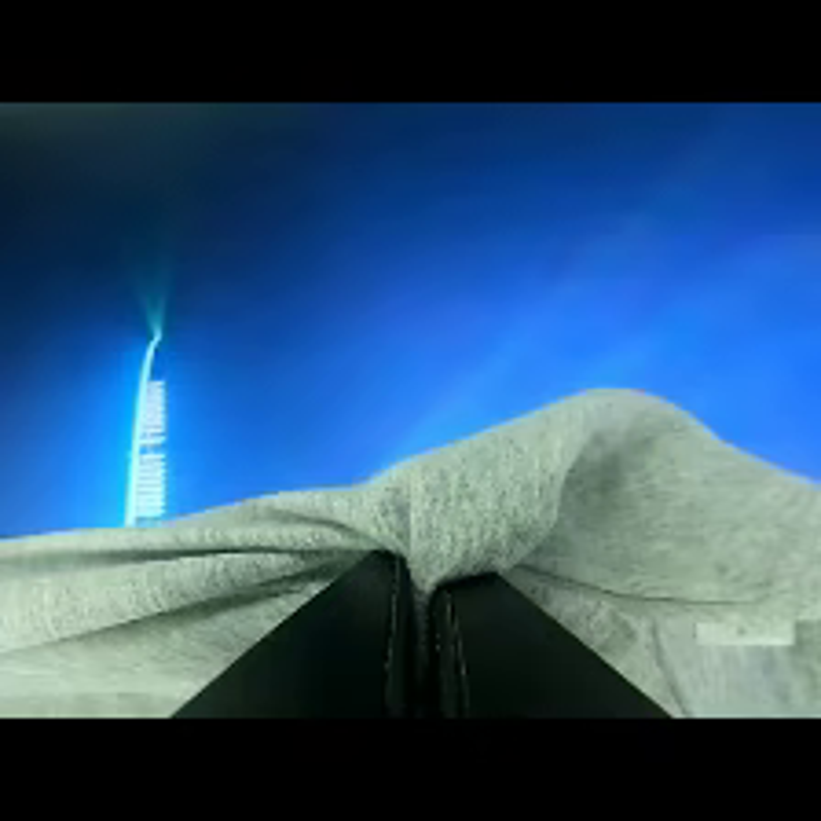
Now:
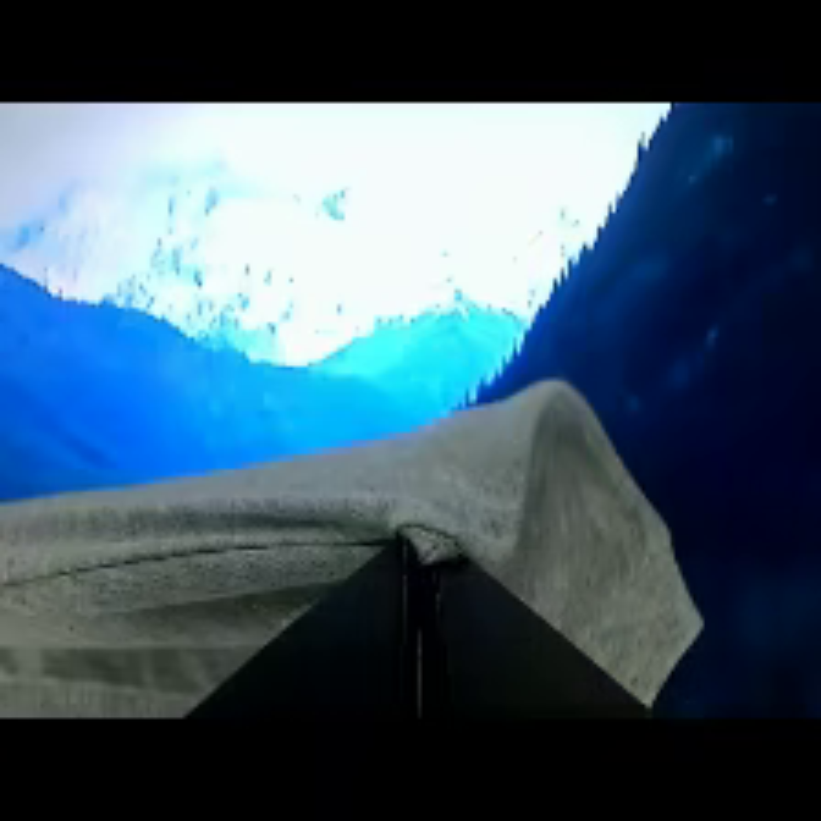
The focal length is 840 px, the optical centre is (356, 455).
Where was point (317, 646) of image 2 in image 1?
on the gripper
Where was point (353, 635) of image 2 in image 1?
on the gripper
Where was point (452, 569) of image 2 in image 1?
on the gripper
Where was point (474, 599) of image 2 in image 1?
on the gripper
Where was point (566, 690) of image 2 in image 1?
on the gripper
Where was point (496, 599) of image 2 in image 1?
on the gripper
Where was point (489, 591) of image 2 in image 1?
on the gripper
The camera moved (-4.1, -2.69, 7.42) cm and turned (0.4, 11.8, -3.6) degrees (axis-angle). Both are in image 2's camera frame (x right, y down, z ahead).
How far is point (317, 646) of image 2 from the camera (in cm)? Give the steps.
Same point in image 1: it moves with the camera, so can't triangulate
Estimated depth ~ 12.0 cm
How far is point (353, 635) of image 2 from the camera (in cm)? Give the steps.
Same point in image 1: it moves with the camera, so can't triangulate
Estimated depth ~ 12.5 cm
